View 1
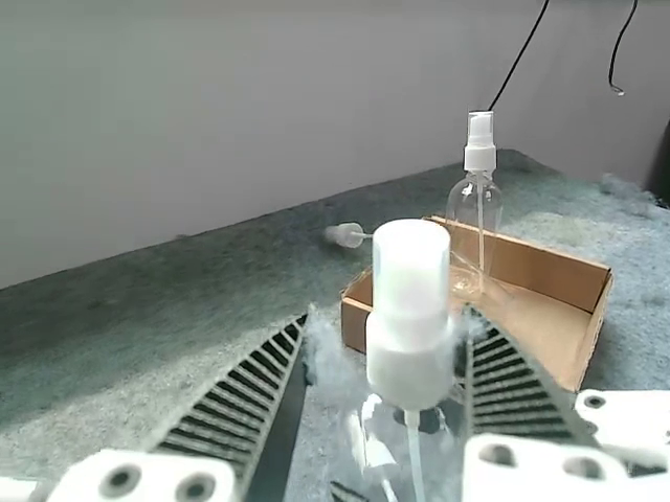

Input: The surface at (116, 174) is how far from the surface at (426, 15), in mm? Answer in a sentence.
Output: The surface at (426, 15) and the surface at (116, 174) sit about 388 mm from each other.
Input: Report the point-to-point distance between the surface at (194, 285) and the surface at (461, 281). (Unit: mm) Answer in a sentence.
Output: Measured point to point, the surface at (194, 285) and the surface at (461, 281) are 232 mm apart.
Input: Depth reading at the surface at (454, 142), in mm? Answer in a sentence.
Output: Along the camera's viewing axis, the surface at (454, 142) is 679 mm out.
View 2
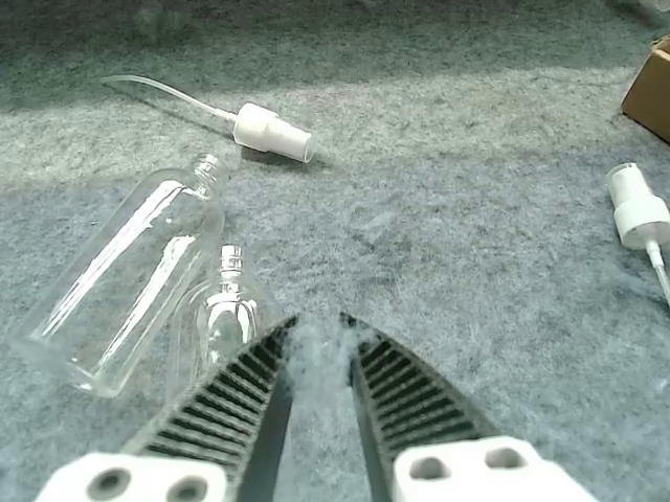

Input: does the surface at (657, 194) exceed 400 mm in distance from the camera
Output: no
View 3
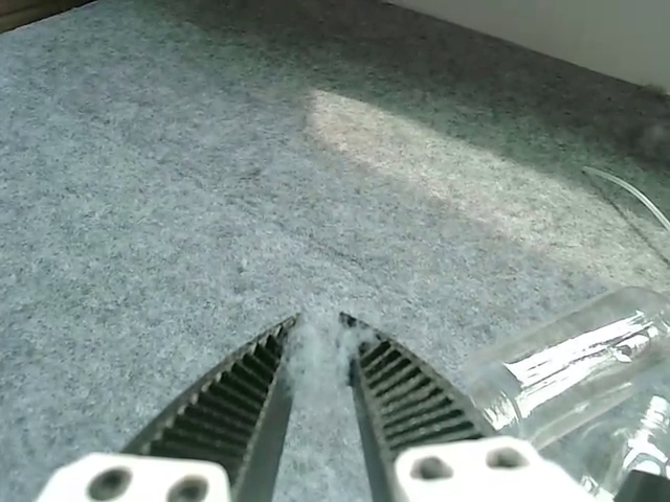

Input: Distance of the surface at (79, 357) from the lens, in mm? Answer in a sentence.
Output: The surface at (79, 357) sits 211 mm from the camera.
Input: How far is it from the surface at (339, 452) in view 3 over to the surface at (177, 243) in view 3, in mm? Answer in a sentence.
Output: The surface at (177, 243) in view 3 lies at a distance from the surface at (339, 452) in view 3 of about 138 mm.
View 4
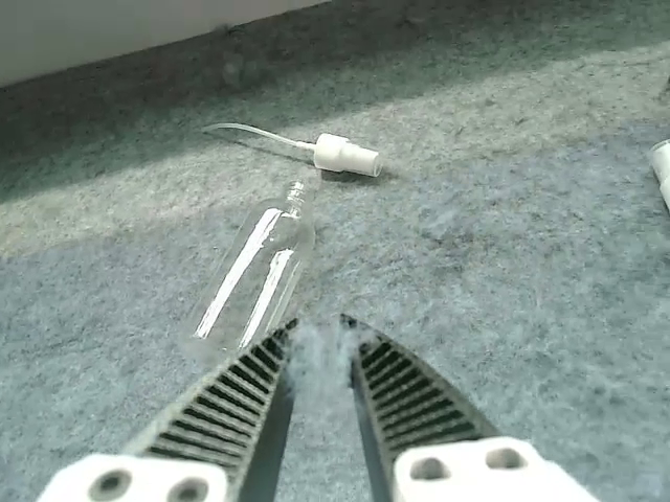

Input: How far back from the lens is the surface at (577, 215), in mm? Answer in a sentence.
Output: Measured from the camera, the surface at (577, 215) is 266 mm away.
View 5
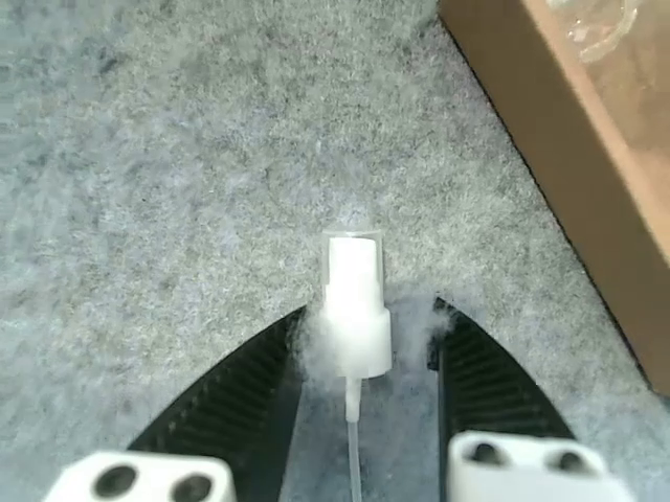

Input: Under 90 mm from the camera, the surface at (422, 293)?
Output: no
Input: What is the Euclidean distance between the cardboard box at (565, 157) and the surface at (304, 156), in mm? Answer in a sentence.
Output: The distance from the cardboard box at (565, 157) to the surface at (304, 156) is 75 mm.
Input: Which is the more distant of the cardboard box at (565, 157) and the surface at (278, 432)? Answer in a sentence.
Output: Between the cardboard box at (565, 157) and the surface at (278, 432), the one lying at greater depth is the cardboard box at (565, 157).
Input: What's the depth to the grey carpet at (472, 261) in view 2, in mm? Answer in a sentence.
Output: The distance between the lens and the grey carpet at (472, 261) in view 2 is 226 mm.
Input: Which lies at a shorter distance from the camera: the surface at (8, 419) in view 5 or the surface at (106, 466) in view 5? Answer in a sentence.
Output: In the comparison between the surface at (8, 419) in view 5 and the surface at (106, 466) in view 5, the closer to the camera is the surface at (106, 466) in view 5.
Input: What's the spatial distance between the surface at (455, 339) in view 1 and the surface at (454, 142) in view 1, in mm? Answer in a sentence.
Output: Between the surface at (455, 339) in view 1 and the surface at (454, 142) in view 1, the distance is 609 mm.
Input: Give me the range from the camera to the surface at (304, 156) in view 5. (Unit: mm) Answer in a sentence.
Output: Along the camera's viewing axis, the surface at (304, 156) in view 5 is 145 mm out.
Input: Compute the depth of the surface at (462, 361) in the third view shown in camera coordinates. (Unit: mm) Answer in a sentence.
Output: The distance from the camera to the surface at (462, 361) in the third view shown is 220 mm.
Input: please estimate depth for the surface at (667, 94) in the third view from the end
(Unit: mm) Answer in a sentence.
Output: The range from the camera to the surface at (667, 94) in the third view from the end is 383 mm.
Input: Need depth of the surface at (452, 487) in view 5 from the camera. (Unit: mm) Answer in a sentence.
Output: Seen from the camera, the surface at (452, 487) in view 5 lies at a depth of 74 mm.
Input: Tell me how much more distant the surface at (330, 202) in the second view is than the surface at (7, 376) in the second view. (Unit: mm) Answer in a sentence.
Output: With the surface at (7, 376) in the second view set to zero depth, the surface at (330, 202) in the second view sits at 58 mm.
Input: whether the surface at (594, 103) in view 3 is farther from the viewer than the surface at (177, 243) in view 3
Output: yes
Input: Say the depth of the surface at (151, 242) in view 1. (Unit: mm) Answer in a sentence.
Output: From the look of it, the surface at (151, 242) in view 1 is 467 mm from the camera.
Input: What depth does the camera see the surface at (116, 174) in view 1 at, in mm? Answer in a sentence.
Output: The camera depth at the surface at (116, 174) in view 1 is 422 mm.
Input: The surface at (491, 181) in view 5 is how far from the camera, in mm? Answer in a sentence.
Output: The camera depth at the surface at (491, 181) in view 5 is 154 mm.
